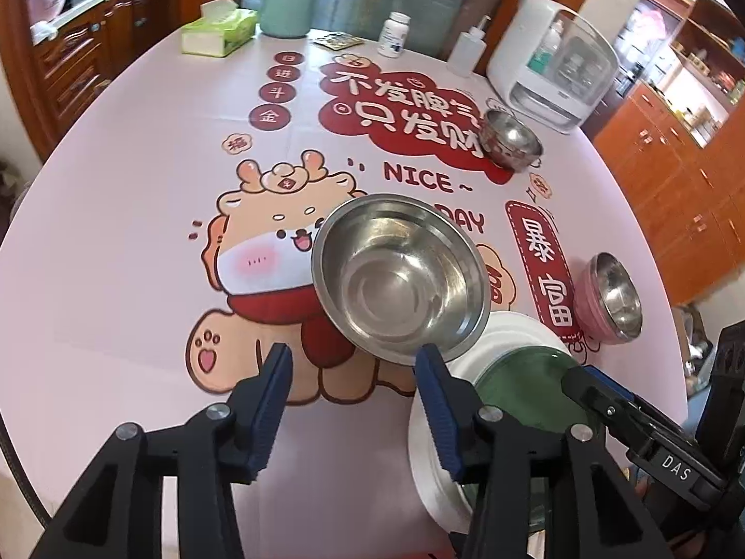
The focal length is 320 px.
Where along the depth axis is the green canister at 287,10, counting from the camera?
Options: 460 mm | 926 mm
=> 460 mm
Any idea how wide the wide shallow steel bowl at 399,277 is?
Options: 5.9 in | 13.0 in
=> 5.9 in
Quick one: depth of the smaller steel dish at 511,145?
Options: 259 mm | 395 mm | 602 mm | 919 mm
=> 395 mm
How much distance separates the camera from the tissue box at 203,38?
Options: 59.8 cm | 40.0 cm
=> 40.0 cm
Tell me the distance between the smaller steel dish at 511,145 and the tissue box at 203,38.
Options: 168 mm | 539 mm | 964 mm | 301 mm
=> 539 mm
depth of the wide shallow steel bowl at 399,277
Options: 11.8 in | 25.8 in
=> 11.8 in
